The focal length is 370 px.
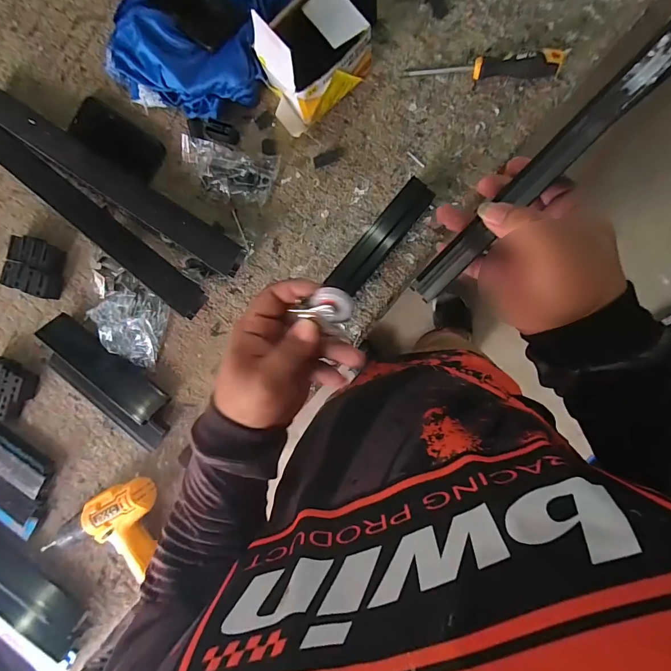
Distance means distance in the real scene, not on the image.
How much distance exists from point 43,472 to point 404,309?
1151 millimetres

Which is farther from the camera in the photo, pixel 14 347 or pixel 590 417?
pixel 14 347

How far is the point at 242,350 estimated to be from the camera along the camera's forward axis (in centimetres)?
28.6

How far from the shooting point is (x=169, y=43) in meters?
0.503

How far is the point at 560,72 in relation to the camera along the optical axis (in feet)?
1.664

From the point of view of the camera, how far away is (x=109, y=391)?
2.225ft

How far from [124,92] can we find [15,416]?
1.890ft

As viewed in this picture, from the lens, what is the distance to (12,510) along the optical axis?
0.607m

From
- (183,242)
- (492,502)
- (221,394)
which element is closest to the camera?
(492,502)

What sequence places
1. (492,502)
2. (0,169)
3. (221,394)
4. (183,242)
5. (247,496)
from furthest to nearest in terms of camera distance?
(0,169) > (183,242) > (247,496) > (221,394) > (492,502)

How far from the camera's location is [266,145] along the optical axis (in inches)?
22.05

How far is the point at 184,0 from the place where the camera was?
55.8cm

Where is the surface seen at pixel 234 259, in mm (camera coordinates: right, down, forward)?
(-149, -112, 540)

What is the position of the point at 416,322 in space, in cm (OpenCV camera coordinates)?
(30.0, -4.9, 141.8)

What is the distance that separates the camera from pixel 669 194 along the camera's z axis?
1226 mm

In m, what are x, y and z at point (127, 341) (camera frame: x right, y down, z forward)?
(-0.338, 0.010, 0.588)

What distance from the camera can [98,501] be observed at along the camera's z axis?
22.55 inches

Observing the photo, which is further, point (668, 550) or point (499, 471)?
point (499, 471)

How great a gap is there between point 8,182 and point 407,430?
78.2 cm

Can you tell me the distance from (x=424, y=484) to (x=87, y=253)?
0.630 metres

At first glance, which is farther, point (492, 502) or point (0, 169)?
point (0, 169)

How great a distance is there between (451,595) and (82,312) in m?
0.669

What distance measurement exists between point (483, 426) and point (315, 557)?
15.5 cm
